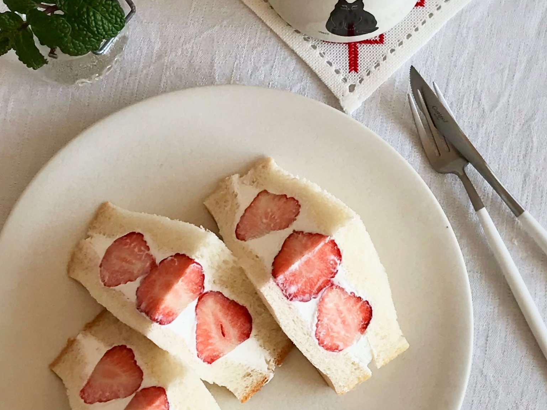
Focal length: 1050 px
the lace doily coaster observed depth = 55.0 cm
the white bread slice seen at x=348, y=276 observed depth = 51.0 cm
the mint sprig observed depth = 48.7 cm
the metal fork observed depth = 54.1 cm
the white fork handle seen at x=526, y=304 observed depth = 53.9 cm
